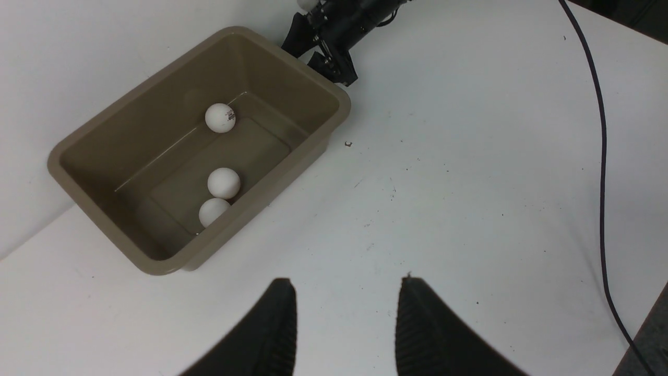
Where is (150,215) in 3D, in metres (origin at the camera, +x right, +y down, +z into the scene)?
(-0.232, 0.027, 0.592)

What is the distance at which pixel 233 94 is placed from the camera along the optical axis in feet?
2.25

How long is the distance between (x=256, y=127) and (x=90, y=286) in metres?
0.29

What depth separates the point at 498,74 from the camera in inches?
27.72

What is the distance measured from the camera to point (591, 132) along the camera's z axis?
0.64m

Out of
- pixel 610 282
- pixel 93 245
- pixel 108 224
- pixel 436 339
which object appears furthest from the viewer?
pixel 93 245

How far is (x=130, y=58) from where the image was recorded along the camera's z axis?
555mm

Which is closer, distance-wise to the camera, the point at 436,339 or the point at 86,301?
the point at 436,339

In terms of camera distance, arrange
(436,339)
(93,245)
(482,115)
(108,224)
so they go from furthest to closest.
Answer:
1. (482,115)
2. (93,245)
3. (108,224)
4. (436,339)

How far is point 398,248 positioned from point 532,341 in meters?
0.17

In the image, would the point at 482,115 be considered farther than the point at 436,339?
Yes

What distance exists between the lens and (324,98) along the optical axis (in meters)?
0.58

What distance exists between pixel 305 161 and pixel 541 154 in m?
0.31

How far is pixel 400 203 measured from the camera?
59.1 cm

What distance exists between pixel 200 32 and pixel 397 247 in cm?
37.4

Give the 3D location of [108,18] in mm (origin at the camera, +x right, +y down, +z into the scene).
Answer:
(-242, -187, 505)

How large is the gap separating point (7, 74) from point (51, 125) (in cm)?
8.1

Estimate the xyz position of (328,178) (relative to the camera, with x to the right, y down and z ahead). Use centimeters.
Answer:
(-1.0, -2.0, 61.4)

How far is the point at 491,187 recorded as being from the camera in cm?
60.1

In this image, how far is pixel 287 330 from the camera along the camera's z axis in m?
0.10

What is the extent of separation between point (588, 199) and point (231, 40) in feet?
1.65

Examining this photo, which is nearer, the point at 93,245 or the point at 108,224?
the point at 108,224

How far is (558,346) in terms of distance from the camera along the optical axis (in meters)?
0.50
